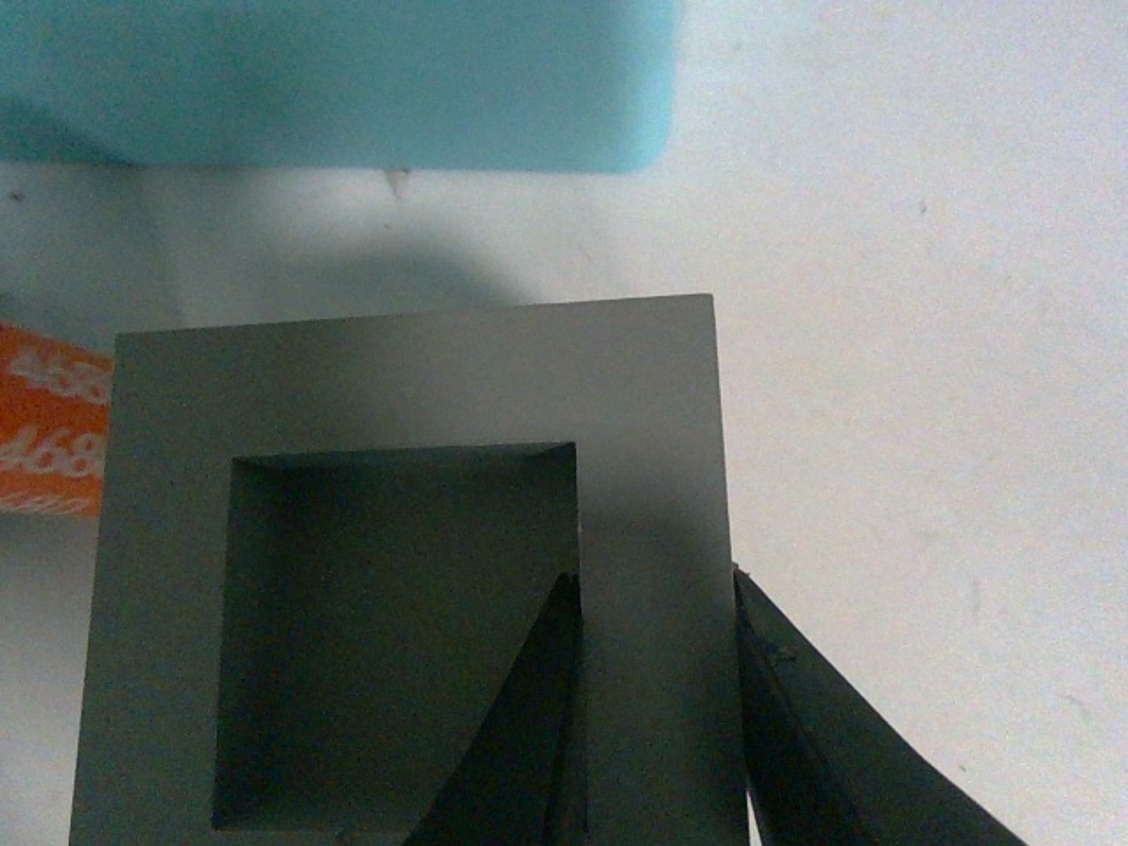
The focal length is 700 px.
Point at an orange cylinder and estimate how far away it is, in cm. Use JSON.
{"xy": [53, 383], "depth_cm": 16.1}
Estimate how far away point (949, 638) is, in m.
0.175
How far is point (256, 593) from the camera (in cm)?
10.2
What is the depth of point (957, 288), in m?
0.189
